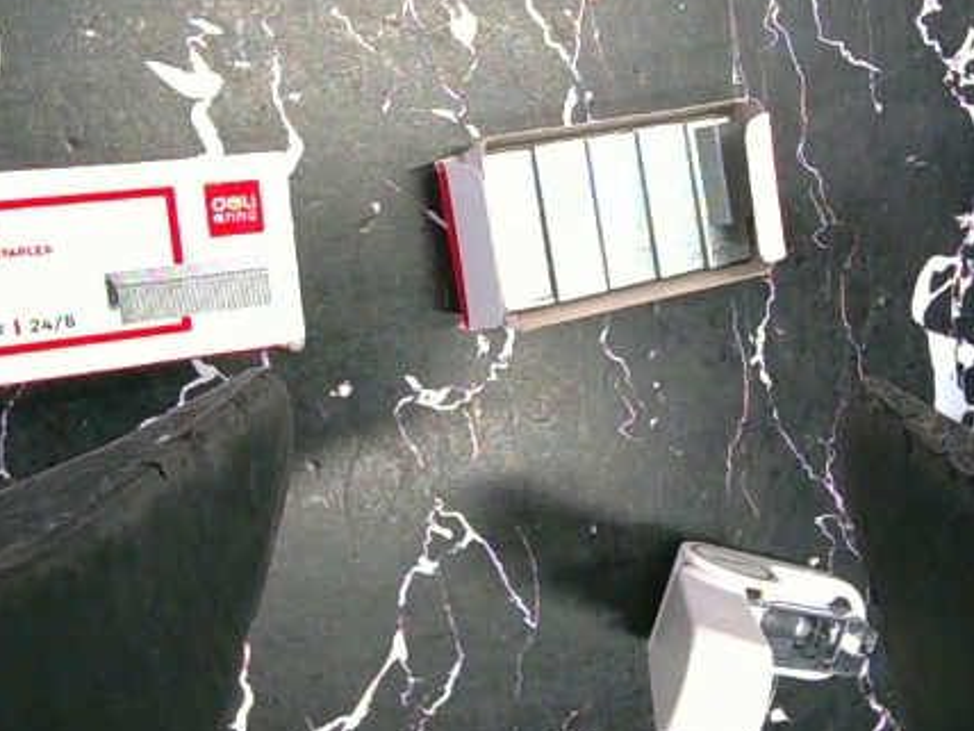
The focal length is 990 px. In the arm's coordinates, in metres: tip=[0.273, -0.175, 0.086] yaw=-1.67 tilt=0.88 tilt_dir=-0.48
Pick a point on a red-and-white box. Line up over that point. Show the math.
Red-and-white box: pixel (55, 272)
Where the gripper would land: (430, 335)
Gap right in the image ≈ -0.072 m
Gap up in the image ≈ 0.017 m
Image right, in the arm's axes = (cos(yaw), sin(yaw)) = (cos(-1.67), sin(-1.67)) = (-0.099, -0.995)
Image up, in the arm's axes = (-sin(yaw), cos(yaw)) = (0.995, -0.099)
Move = gap right × image right + gap up × image up = -0.072 × (-0.099, -0.995) + 0.017 × (0.995, -0.099) = (0.024, 0.070) m
Goal = tip + move = (0.273, -0.175) + (0.024, 0.070) = (0.297, -0.105) m
Length of the move = √(0.024² + 0.070²) = 0.074 m
Already lined up (within 0.02 m)? 0.074 ≥ 0.02, so no
